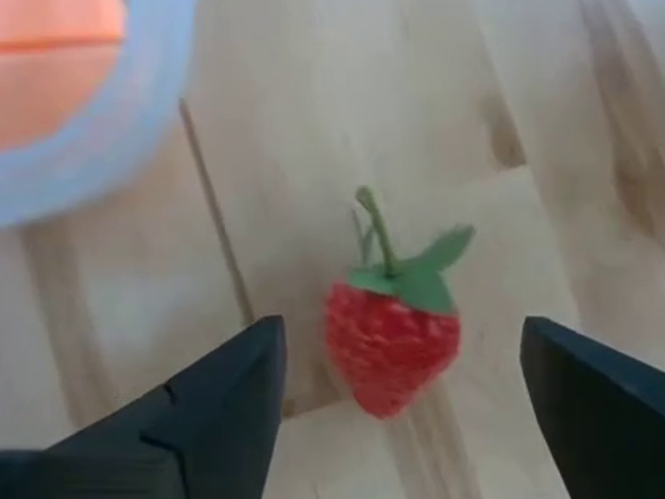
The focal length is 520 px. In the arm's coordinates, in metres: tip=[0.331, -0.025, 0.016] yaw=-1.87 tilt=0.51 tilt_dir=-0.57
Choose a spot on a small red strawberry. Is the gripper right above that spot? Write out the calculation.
Small red strawberry: pixel (393, 343)
Where the gripper would land: (419, 341)
Gap right in the image ≈ -0.006 m
Gap up in the image ≈ -0.001 m
Image right, in the arm's axes = (cos(yaw), sin(yaw)) = (cos(-1.87), sin(-1.87)) = (-0.295, -0.956)
Image up, in the arm's axes = (-sin(yaw), cos(yaw)) = (0.956, -0.295)
Move = gap right * image right + gap up * image up = -0.006 * (-0.295, -0.956) + (-0.001) * (0.956, -0.295) = (0.001, 0.006) m
Target = tip + move = (0.331, -0.025) + (0.001, 0.006) = (0.332, -0.019) m
Distance to move = sqrt(0.001^2 + 0.006^2) = 0.006 m
Lined up (within 0.02 m)? 0.006 < 0.02, so yes
